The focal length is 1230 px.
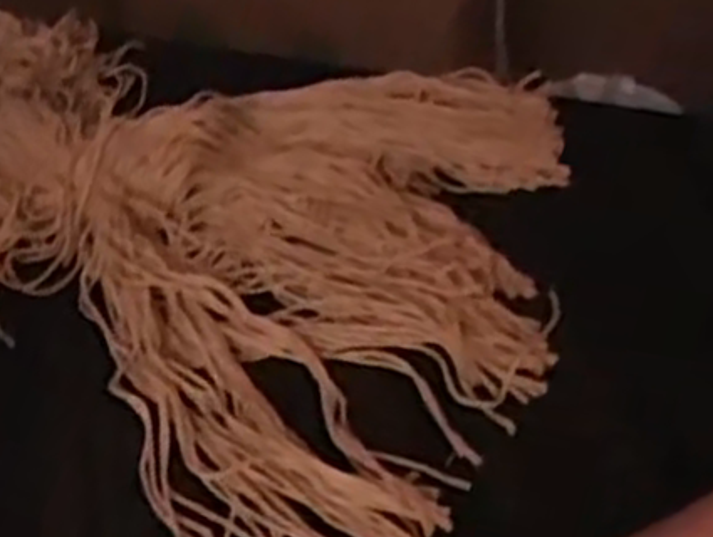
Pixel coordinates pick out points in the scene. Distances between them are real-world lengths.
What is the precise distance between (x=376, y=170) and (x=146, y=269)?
0.12 metres

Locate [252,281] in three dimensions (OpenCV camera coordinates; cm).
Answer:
(-4.6, 0.6, 53.9)

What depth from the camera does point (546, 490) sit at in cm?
45.8

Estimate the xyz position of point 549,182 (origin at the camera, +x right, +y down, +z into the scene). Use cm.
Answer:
(9.1, -4.1, 58.9)

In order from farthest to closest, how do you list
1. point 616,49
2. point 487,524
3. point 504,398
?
point 616,49, point 504,398, point 487,524

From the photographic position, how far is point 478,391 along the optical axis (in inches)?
19.44

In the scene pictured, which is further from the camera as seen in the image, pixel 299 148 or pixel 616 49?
pixel 616 49

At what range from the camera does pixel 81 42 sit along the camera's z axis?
662mm

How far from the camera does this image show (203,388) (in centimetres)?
49.2

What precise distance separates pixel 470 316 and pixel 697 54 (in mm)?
821

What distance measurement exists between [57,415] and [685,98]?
955mm

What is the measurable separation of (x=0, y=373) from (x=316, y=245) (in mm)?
148

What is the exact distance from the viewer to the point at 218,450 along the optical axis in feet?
1.55

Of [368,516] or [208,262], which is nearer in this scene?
[368,516]

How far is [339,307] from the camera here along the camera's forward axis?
52.6 cm

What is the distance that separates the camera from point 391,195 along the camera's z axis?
1.837ft

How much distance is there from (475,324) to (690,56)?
82.4 centimetres

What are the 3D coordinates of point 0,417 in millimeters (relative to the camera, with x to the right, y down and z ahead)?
(-144, 60, 493)

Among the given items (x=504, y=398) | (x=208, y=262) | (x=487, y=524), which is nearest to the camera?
(x=487, y=524)

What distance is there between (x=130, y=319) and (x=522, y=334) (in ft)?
0.54

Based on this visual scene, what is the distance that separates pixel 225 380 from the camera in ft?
1.61

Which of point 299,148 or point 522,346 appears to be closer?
point 522,346

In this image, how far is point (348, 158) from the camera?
1.927 ft
